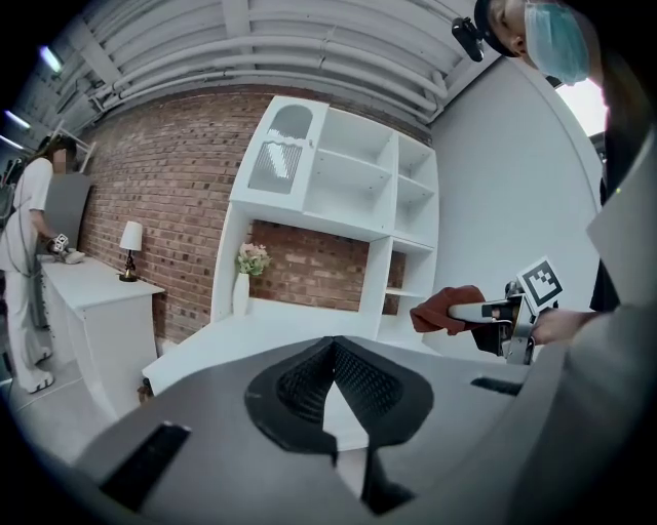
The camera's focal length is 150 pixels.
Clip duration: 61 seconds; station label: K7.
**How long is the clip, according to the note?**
The clip is 61 seconds long.

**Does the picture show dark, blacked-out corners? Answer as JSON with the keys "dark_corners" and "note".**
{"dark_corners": true, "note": "The corners fade to black, as with a wide fisheye lens."}

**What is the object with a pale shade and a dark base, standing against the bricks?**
It is a table lamp.

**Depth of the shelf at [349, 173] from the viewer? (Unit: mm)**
It's 768 millimetres away.

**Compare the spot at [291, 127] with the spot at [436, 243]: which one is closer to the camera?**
Should be the spot at [291, 127].

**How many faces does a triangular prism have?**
Five faces

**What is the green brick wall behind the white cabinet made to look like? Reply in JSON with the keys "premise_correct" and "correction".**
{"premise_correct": false, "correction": "The brick wall is reddish-brown, not green."}

